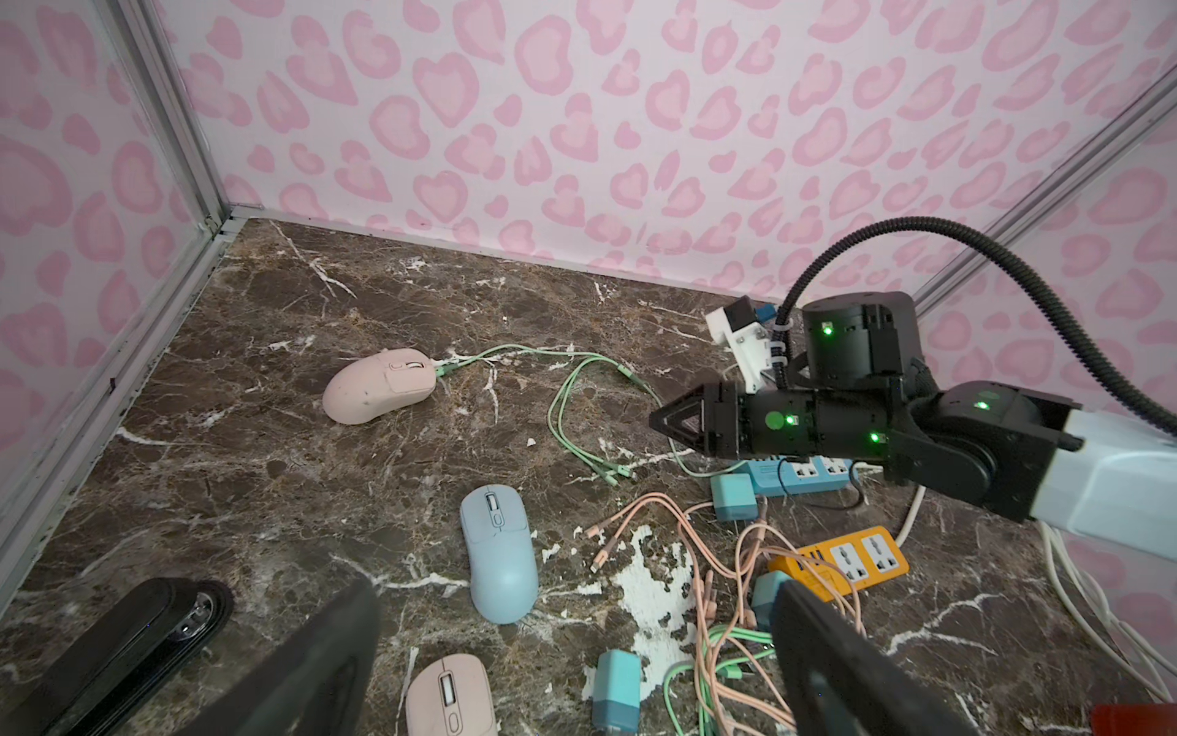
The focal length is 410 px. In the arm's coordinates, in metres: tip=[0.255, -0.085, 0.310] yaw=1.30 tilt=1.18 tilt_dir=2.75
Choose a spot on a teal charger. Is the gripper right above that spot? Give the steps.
Teal charger: at (618, 665)
Going straight down, the gripper lands at: (470, 692)
Offset right in the image ≈ 0.110 m
Offset up in the image ≈ 0.016 m
Image right, in the arm's axes = (cos(yaw), sin(yaw)) = (cos(1.30), sin(1.30)) = (0.267, 0.964)
Image up, in the arm's axes = (-sin(yaw), cos(yaw)) = (-0.964, 0.267)
Move = offset right × image right + offset up × image up = 0.110 × (0.267, 0.964) + 0.016 × (-0.964, 0.267) = (0.014, 0.110) m
New position = tip + move = (0.255, -0.085) + (0.014, 0.110) = (0.269, 0.025) m
Length of the move = √(0.014² + 0.110²) = 0.111 m
Lined up (within 0.02 m)? 0.111 ≥ 0.02, so no
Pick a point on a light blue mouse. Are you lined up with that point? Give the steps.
Light blue mouse: at (504, 576)
Going straight down, the gripper lands at: (470, 692)
Offset right in the image ≈ 0.015 m
Offset up in the image ≈ 0.073 m
Image right, in the arm's axes = (cos(yaw), sin(yaw)) = (cos(1.30), sin(1.30)) = (0.267, 0.964)
Image up, in the arm's axes = (-sin(yaw), cos(yaw)) = (-0.964, 0.267)
Move = offset right × image right + offset up × image up = 0.015 × (0.267, 0.964) + 0.073 × (-0.964, 0.267) = (-0.066, 0.034) m
New position = tip + move = (0.255, -0.085) + (-0.066, 0.034) = (0.189, -0.051) m
Length of the move = √((-0.066)² + 0.034²) = 0.074 m
Lined up (within 0.02 m)? 0.074 ≥ 0.02, so no
